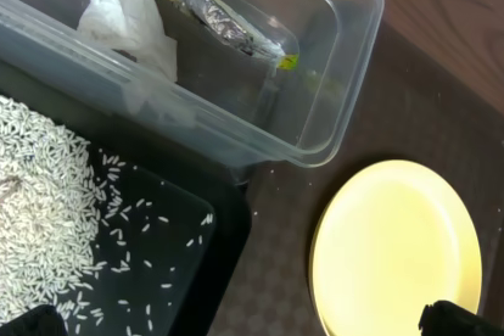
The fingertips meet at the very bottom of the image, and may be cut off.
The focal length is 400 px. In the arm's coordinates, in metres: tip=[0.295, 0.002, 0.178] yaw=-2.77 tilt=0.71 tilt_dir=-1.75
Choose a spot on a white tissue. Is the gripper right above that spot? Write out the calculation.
White tissue: at (119, 20)
Going straight down, the gripper lands at: (124, 268)
Offset right in the image ≈ -0.015 m
Offset up in the image ≈ 0.157 m
Image right, in the arm's axes = (cos(yaw), sin(yaw)) = (cos(-2.77), sin(-2.77)) = (-0.932, -0.363)
Image up, in the arm's axes = (-sin(yaw), cos(yaw)) = (0.363, -0.932)
Move = offset right * image right + offset up * image up = -0.015 * (-0.932, -0.363) + 0.157 * (0.363, -0.932) = (0.071, -0.141) m
New position = tip + move = (0.295, 0.002) + (0.071, -0.141) = (0.366, -0.139) m
Length of the move = sqrt(0.071^2 + (-0.141)^2) = 0.158 m
Lined up (within 0.02 m)? 0.158 >= 0.02, so no
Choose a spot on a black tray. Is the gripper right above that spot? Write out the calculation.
Black tray: at (192, 195)
Going straight down, the gripper lands at: (124, 268)
Offset right in the image ≈ 0.046 m
Offset up in the image ≈ 0.051 m
Image right, in the arm's axes = (cos(yaw), sin(yaw)) = (cos(-2.77), sin(-2.77)) = (-0.932, -0.363)
Image up, in the arm's axes = (-sin(yaw), cos(yaw)) = (0.363, -0.932)
Move = offset right * image right + offset up * image up = 0.046 * (-0.932, -0.363) + 0.051 * (0.363, -0.932) = (-0.024, -0.064) m
New position = tip + move = (0.295, 0.002) + (-0.024, -0.064) = (0.271, -0.062) m
Length of the move = sqrt((-0.024)^2 + (-0.064)^2) = 0.068 m
Lined up (within 0.02 m)? 0.068 >= 0.02, so no
